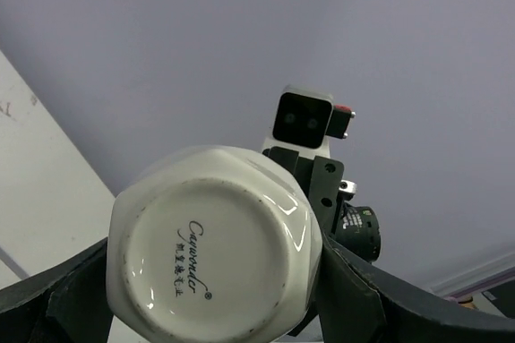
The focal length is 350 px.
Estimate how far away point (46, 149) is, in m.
0.58
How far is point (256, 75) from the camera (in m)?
0.63
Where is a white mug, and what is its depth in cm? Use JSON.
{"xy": [215, 248], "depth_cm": 10.3}
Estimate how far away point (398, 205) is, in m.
0.68
